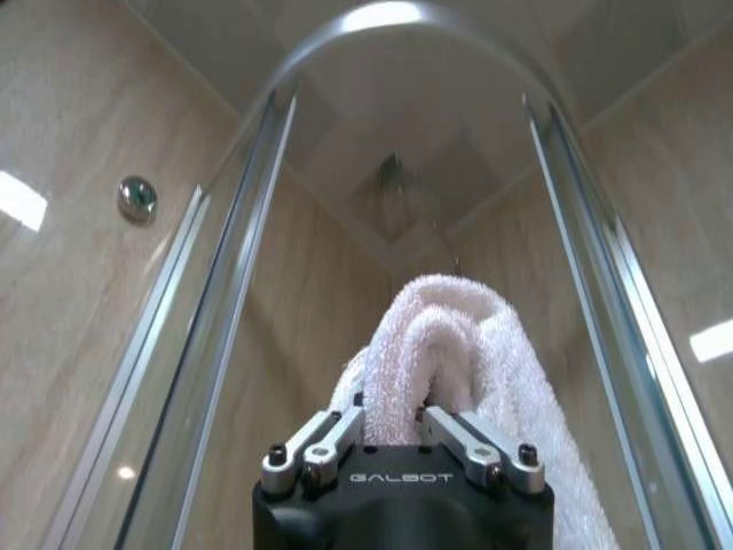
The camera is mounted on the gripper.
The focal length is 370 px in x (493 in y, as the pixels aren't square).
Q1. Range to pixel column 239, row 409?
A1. 0.999 m

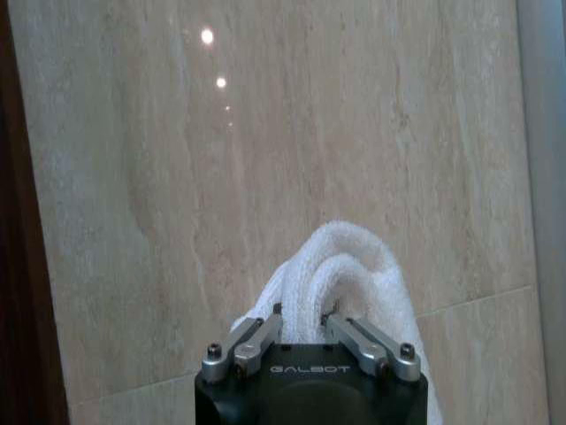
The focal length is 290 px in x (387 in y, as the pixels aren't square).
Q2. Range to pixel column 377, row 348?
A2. 0.132 m

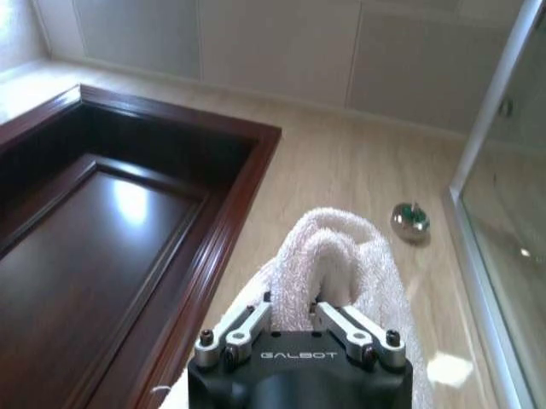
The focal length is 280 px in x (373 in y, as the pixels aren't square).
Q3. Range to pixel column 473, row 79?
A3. 0.924 m

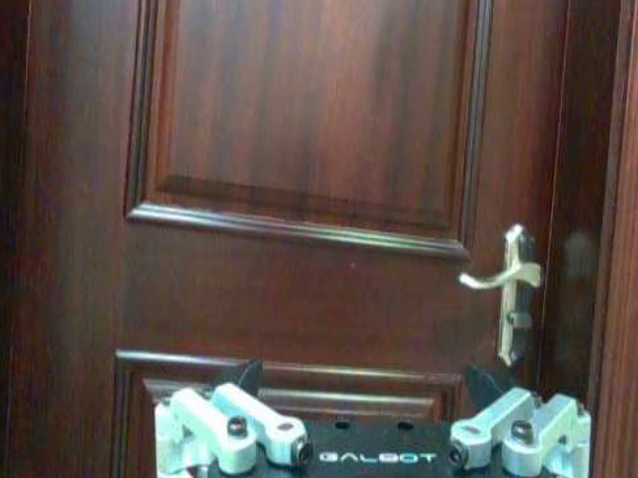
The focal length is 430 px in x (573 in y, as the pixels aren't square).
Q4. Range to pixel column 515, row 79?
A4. 0.560 m

